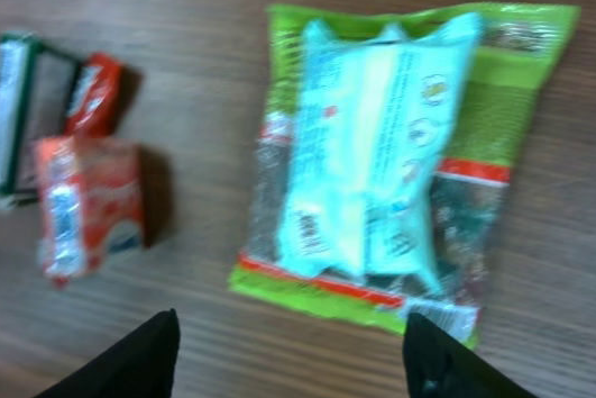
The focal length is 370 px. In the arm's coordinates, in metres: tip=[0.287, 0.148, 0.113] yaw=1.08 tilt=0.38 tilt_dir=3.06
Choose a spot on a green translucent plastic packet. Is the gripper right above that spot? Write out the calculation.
Green translucent plastic packet: pixel (526, 28)
Going straight down, the gripper lands at: (317, 253)
Offset right in the picture ≈ 0.095 m
Offset up in the picture ≈ 0.106 m
Picture right, in the arm's axes = (cos(yaw), sin(yaw)) = (cos(1.08), sin(1.08)) = (0.471, 0.882)
Picture up, in the arm's axes = (-sin(yaw), cos(yaw)) = (-0.882, 0.471)
Move = offset right × picture right + offset up × picture up = 0.095 × (0.471, 0.882) + 0.106 × (-0.882, 0.471) = (-0.049, 0.134) m
New position = tip + move = (0.287, 0.148) + (-0.049, 0.134) = (0.238, 0.282) m
Distance to move = √((-0.049)² + 0.134²) = 0.143 m
Lined up (within 0.02 m)? 0.143 ≥ 0.02, so no
